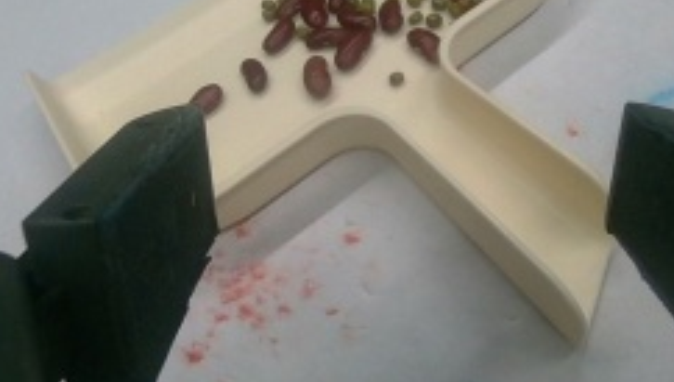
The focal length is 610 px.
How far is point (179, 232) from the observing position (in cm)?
9.4

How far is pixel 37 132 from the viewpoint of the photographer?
0.223m

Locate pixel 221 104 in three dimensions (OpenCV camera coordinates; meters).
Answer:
(-0.038, -0.029, 0.204)

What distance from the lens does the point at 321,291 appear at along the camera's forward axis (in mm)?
159

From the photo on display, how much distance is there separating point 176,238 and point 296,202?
84 millimetres

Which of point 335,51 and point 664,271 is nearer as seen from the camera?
point 664,271

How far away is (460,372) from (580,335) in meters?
0.028

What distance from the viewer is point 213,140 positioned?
0.197m

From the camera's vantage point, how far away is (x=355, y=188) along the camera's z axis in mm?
174

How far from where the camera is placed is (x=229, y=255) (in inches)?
6.77

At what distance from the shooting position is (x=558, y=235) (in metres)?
0.151

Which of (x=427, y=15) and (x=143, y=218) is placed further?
(x=427, y=15)

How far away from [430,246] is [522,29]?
0.082 metres

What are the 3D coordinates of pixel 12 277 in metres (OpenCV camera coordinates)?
(-0.037, 0.010, 0.073)

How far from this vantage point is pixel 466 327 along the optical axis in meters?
0.145

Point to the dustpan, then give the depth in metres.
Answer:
(447, 129), 0.177 metres

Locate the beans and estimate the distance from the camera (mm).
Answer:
(391,18), 202 mm

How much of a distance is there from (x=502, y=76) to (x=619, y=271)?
7.0 centimetres

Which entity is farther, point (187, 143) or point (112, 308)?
point (187, 143)
